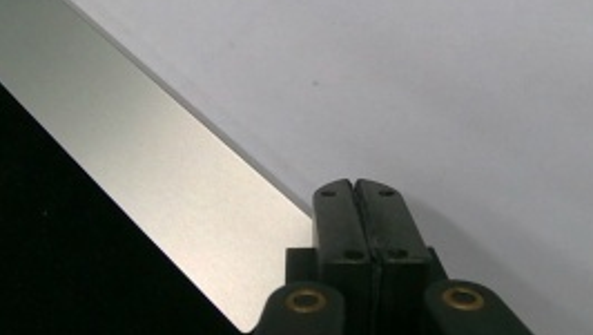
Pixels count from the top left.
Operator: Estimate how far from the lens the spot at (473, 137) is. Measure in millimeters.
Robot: 119
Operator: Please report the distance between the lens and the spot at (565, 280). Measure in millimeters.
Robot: 104
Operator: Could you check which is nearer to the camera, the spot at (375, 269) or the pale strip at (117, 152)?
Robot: spot at (375, 269)
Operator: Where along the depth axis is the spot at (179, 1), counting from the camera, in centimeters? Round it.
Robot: 15
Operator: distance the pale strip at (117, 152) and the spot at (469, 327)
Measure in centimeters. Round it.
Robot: 10
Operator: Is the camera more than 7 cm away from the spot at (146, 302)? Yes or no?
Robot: yes
